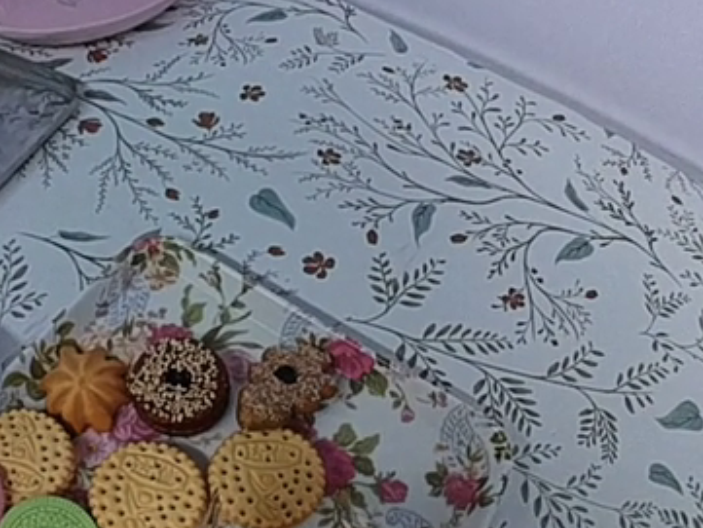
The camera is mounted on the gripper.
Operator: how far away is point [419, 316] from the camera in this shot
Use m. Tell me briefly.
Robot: 0.339 metres from the camera.
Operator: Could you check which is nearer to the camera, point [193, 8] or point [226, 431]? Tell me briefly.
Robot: Point [226, 431] is nearer the lens.
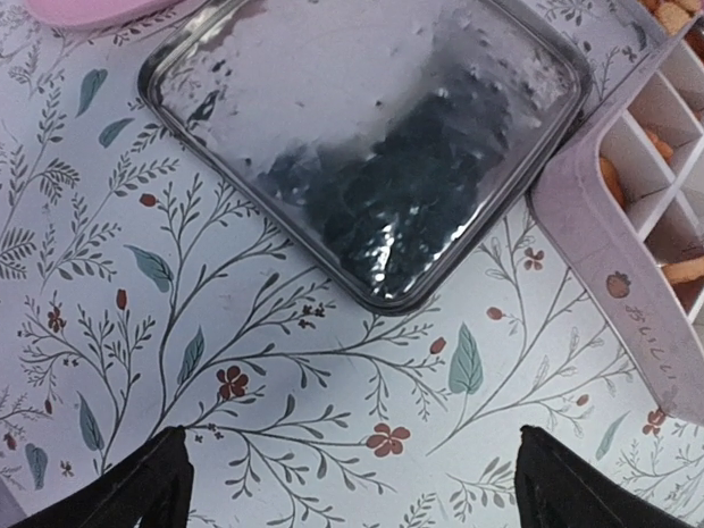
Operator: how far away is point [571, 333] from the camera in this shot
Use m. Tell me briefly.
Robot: 0.171 metres from the camera.
